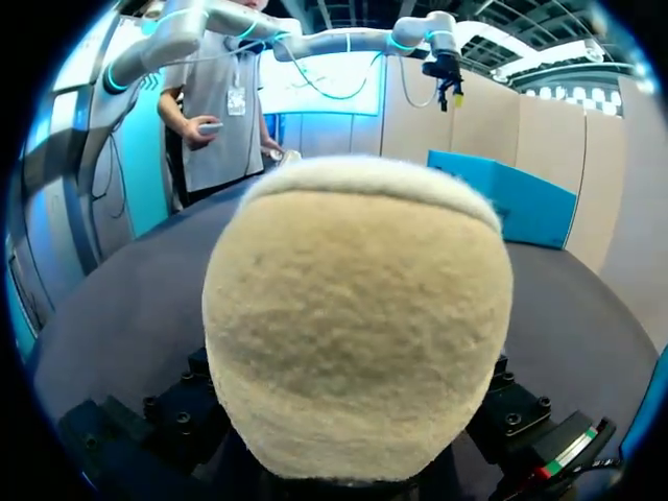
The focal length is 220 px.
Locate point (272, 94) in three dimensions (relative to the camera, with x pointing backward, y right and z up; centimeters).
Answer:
(-138.7, -63.3, 135.4)

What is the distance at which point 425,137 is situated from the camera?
1707 mm

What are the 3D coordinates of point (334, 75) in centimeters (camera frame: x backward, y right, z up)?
(-133.8, -11.7, 147.1)

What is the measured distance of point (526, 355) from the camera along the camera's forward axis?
0.409 feet

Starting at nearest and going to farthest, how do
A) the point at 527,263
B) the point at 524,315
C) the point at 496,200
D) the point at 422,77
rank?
the point at 524,315, the point at 527,263, the point at 496,200, the point at 422,77

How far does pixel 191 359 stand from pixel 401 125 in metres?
2.091

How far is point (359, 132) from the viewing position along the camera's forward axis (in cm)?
173.4

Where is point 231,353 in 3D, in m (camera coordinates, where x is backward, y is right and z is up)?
(-0.041, -0.026, -0.022)

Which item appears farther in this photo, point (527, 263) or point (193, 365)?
point (527, 263)

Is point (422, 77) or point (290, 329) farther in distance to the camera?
point (422, 77)

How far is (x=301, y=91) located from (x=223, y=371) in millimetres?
1972

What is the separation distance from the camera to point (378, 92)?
1.423m

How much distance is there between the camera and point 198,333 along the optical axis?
0.134m

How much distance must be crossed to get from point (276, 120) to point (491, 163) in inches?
75.02

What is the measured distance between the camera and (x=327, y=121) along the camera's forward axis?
5.561ft

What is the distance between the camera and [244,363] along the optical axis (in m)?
0.040

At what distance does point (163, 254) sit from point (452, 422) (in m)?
0.353

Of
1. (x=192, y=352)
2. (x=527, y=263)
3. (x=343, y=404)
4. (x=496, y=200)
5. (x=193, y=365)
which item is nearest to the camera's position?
(x=343, y=404)

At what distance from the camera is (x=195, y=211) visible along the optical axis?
0.402 metres

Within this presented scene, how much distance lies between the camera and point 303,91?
1.400 meters

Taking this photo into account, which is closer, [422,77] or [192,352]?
[192,352]

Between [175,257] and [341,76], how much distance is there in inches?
72.73
